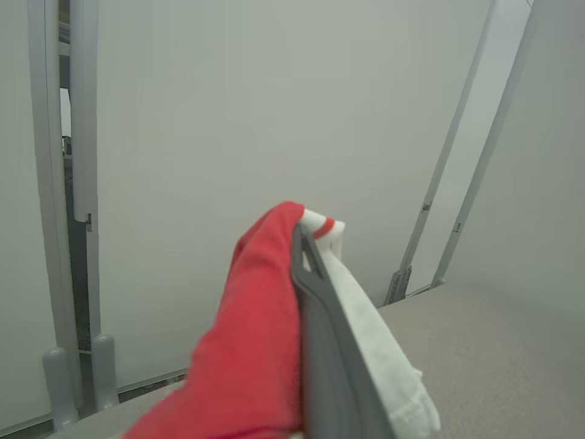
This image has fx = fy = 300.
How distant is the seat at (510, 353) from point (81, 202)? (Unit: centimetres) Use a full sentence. In the real scene, point (81, 202) and the seat at (510, 353) are separated by 80.3 centimetres, point to point.
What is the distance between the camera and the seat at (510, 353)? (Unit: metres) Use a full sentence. In camera coordinates, the seat at (510, 353) has a depth of 0.549 metres.
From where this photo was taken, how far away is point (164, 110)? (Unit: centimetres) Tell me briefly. Point (164, 110) is at a depth of 48.0 centimetres.
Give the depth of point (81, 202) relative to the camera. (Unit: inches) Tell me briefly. The camera sees point (81, 202) at a depth of 18.4 inches.
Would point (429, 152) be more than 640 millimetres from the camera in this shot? Yes.
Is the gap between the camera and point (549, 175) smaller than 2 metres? Yes.
